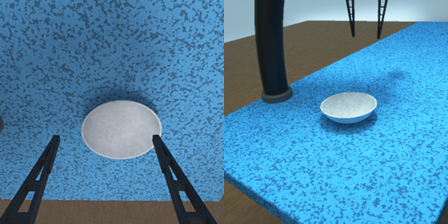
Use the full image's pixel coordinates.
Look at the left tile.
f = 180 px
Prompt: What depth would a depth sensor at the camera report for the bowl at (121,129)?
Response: 0.332 meters.

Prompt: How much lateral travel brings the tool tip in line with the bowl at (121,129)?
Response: Right by 0.028 meters.

